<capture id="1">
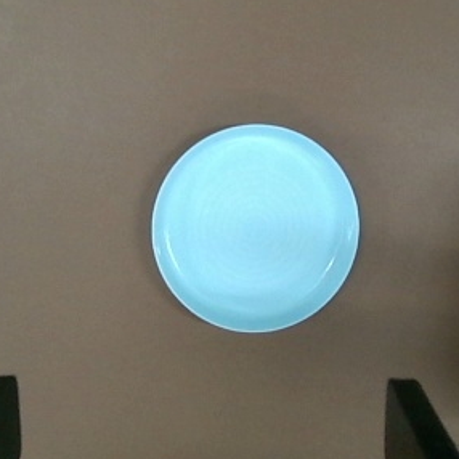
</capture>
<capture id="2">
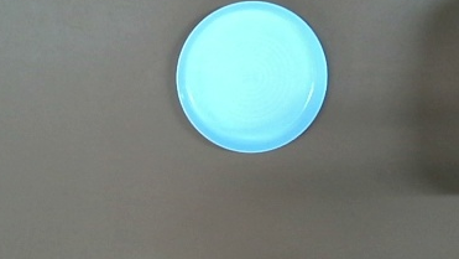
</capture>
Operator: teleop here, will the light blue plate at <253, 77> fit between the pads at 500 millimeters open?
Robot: yes
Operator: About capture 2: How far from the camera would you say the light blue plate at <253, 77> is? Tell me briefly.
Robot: Approximately 604 millimeters.
